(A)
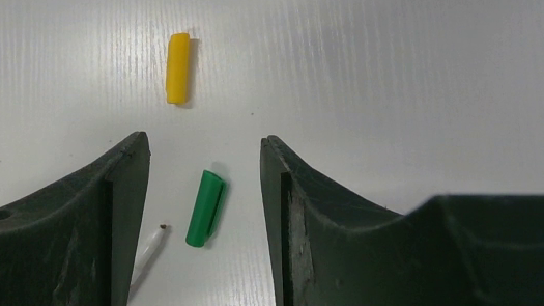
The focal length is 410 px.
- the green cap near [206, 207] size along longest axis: 4.2 cm
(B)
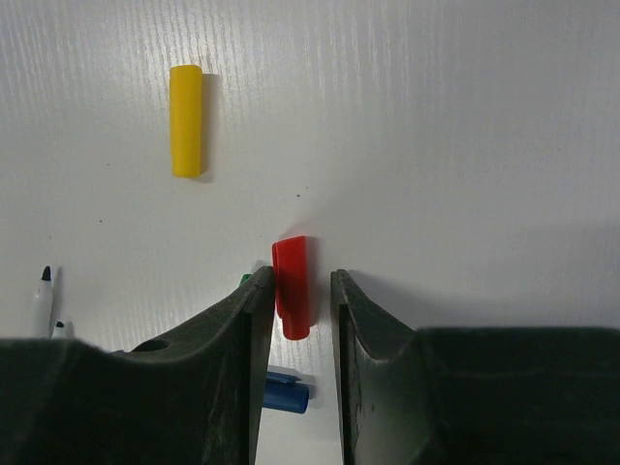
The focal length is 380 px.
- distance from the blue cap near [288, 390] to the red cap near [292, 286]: 4.8 cm
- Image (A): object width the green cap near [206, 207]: 1.5 cm
